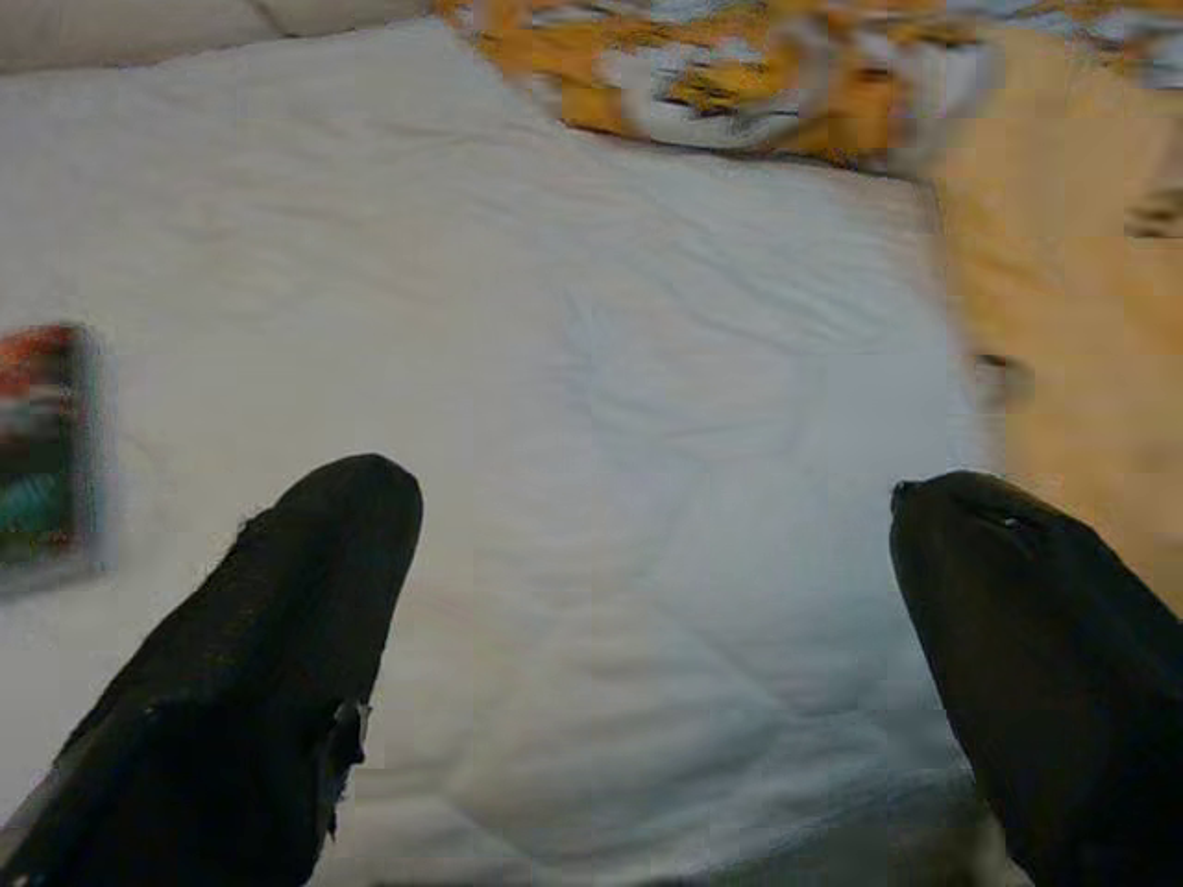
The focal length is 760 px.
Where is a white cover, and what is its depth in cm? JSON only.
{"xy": [647, 370], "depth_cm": 43.4}
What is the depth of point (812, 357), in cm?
43.4
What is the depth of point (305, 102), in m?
0.835
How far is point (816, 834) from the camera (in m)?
0.371
